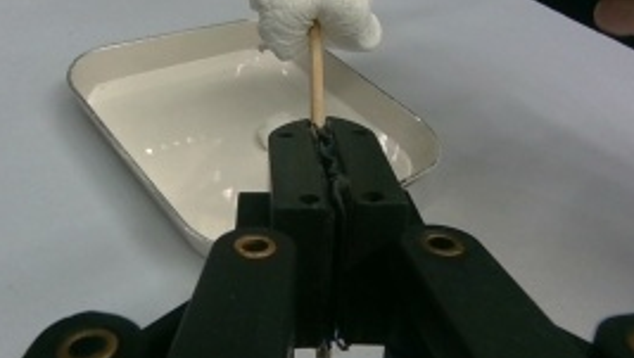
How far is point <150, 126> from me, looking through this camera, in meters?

Approx. 0.249 meters.

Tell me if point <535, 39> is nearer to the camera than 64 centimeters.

Yes.

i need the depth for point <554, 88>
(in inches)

Approx. 15.6 inches.

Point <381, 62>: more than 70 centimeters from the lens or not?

No.

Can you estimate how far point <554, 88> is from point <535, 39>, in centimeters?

Approx. 8.5 centimeters.

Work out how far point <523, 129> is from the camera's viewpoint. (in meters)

Approx. 0.343 meters.

